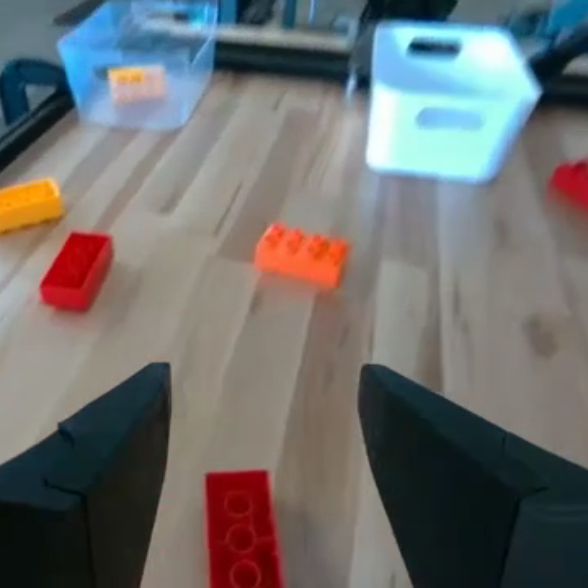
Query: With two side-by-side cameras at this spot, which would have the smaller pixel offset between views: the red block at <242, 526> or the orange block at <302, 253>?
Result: the orange block
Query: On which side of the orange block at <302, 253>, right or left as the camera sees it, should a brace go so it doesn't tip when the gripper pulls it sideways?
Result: left
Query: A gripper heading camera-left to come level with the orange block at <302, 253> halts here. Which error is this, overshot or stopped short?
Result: overshot
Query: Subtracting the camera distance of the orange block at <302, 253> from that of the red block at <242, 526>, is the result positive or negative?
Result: negative
